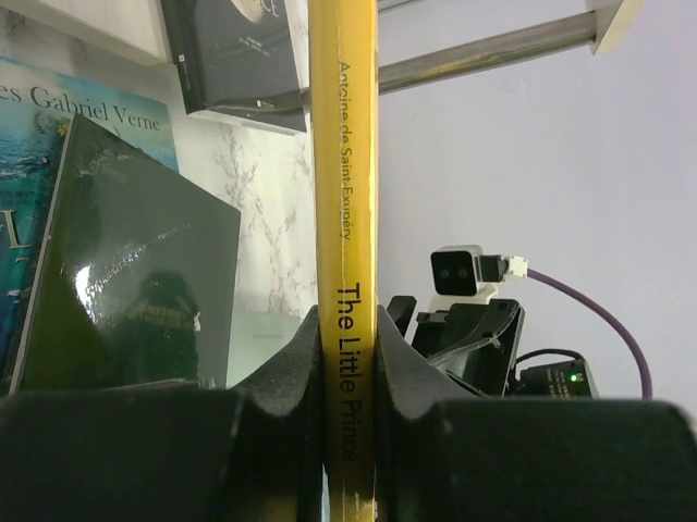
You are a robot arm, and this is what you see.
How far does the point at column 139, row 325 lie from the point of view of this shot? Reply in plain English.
Along the camera's viewing axis, the point at column 139, row 325 is 25.1 cm out.
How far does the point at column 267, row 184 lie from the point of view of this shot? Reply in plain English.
Along the camera's viewing axis, the point at column 267, row 184 is 48.4 cm out.
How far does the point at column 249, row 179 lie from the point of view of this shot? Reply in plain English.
Along the camera's viewing axis, the point at column 249, row 179 is 45.3 cm out.
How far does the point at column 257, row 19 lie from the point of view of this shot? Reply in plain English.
Along the camera's viewing axis, the point at column 257, row 19 is 33.6 cm out.
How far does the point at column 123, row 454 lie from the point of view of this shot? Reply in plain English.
Along the camera's viewing axis, the point at column 123, row 454 is 3.2 cm out.
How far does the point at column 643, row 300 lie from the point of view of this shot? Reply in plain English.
Along the camera's viewing axis, the point at column 643, row 300 is 71.7 cm out.
